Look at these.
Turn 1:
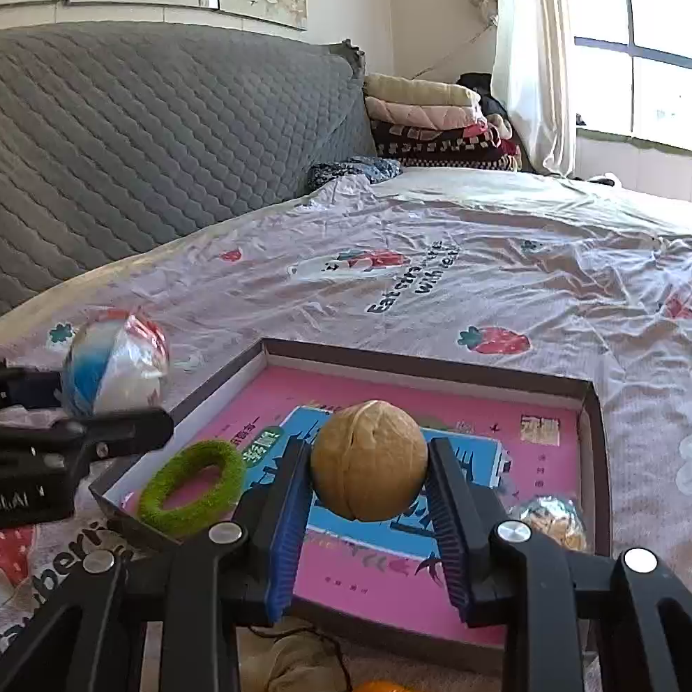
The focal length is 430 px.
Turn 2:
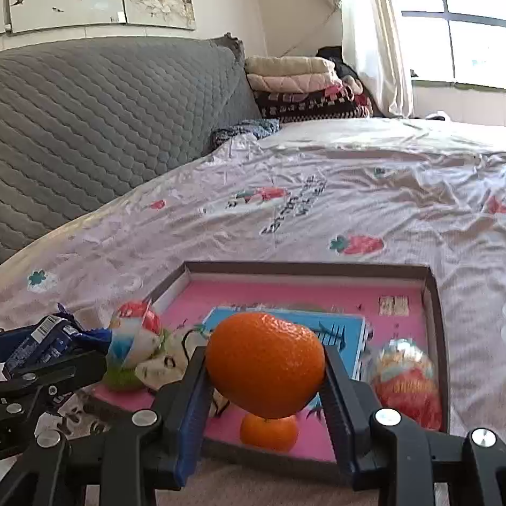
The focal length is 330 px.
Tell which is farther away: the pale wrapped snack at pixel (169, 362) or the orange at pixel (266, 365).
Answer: pale wrapped snack
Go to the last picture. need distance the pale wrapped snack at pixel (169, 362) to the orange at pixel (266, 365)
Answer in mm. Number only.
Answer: 153
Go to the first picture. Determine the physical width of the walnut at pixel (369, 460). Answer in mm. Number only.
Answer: 30
